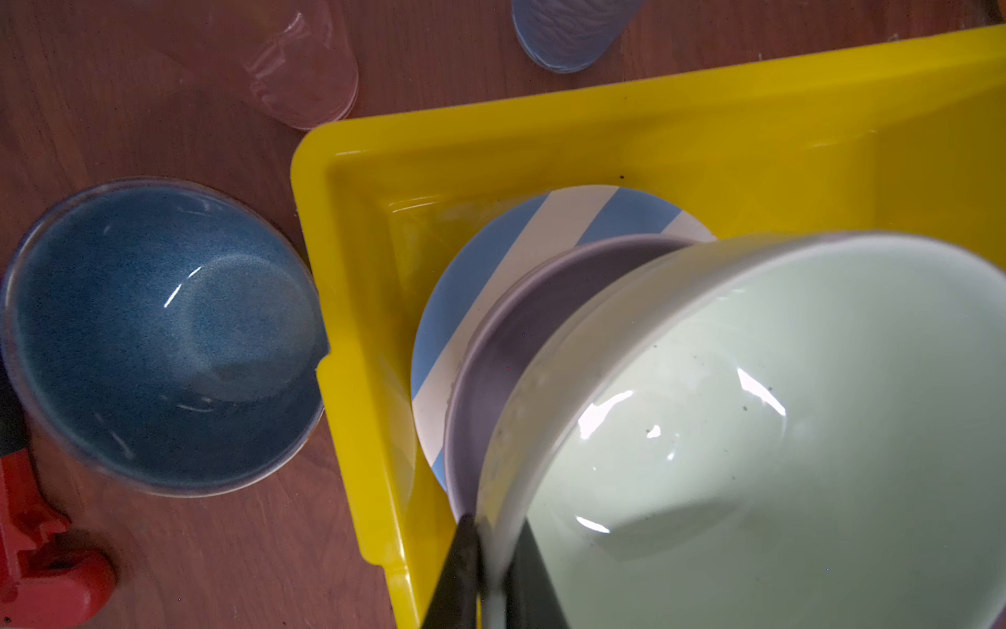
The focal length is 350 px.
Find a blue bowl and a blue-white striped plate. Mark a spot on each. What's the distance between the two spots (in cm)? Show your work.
Blue bowl: pixel (165, 346), depth ≈ 21.5 cm
Blue-white striped plate: pixel (581, 215), depth ≈ 18.9 cm
Difference across the image ≈ 25.6 cm
Depth difference = 21.5 − 18.9 = 2.6 cm
Total distance = √(difference across the image² + depth difference²) = √(25.6² + 2.6²) = 25.7 cm
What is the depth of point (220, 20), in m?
0.113
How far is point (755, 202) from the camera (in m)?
0.251
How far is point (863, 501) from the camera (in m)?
0.119
